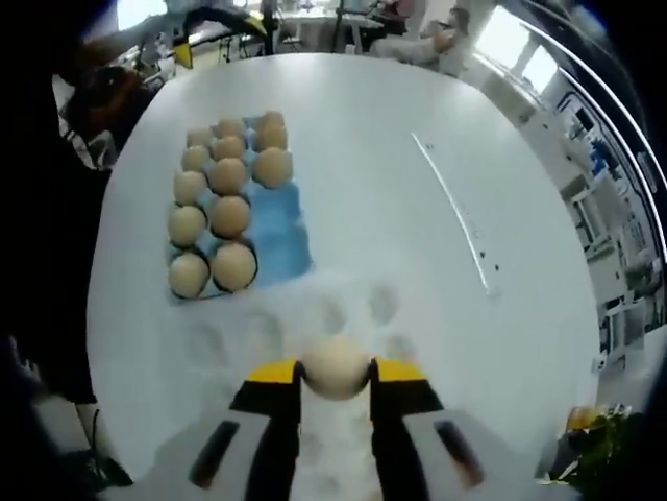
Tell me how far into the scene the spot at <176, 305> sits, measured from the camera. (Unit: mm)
192 mm
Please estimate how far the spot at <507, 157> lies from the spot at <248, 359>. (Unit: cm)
46.0 cm
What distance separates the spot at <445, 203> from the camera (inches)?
8.6 in
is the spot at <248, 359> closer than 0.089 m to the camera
no
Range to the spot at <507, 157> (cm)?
26.3 cm
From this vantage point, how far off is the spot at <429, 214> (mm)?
212 mm
